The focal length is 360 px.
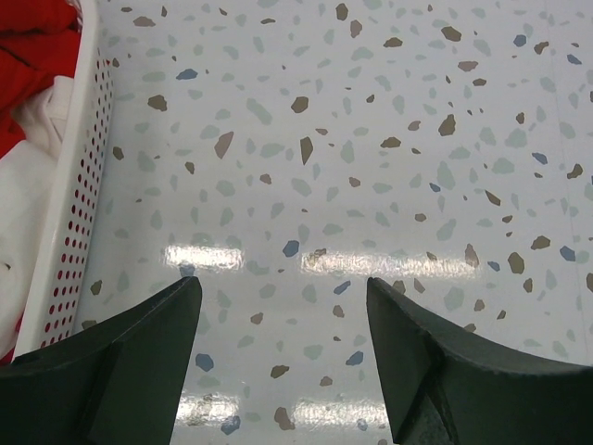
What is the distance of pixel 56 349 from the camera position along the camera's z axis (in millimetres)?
77

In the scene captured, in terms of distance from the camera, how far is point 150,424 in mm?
98

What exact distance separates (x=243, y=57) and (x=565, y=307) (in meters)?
0.37

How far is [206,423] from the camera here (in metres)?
0.28

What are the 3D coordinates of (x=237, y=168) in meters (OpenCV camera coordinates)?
(-0.057, -0.051, 0.320)

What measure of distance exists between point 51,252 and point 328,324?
0.657ft

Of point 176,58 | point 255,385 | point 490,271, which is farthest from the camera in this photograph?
point 176,58

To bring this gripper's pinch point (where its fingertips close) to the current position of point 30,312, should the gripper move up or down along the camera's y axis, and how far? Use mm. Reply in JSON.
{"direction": "down", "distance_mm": 25}

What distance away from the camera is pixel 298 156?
325 mm

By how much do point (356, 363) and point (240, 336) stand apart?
0.10m

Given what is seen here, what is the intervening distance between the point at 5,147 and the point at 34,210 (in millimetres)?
44

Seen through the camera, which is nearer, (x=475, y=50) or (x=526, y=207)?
(x=526, y=207)

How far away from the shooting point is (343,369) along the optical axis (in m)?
0.29

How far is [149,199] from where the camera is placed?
31.0 cm

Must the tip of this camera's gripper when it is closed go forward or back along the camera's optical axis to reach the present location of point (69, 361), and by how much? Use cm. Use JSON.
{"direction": "back", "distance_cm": 8.1}

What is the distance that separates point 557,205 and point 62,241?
0.40 metres

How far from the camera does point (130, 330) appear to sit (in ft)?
0.29

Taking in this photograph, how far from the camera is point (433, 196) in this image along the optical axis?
323 mm

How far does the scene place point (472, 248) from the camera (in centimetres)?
31.4

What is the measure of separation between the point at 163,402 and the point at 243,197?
0.729 ft

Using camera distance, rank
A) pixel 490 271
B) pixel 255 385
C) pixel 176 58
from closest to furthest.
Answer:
pixel 255 385
pixel 490 271
pixel 176 58

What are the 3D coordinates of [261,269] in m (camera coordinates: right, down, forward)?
(-0.034, 0.037, 0.302)

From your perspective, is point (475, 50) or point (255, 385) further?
point (475, 50)

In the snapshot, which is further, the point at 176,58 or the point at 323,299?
the point at 176,58

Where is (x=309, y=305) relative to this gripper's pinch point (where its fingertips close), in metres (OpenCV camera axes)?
(0.014, 0.041, 0.149)

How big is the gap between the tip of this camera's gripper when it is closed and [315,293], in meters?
0.16

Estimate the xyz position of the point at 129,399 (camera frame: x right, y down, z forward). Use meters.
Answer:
(-0.041, 0.041, 0.085)
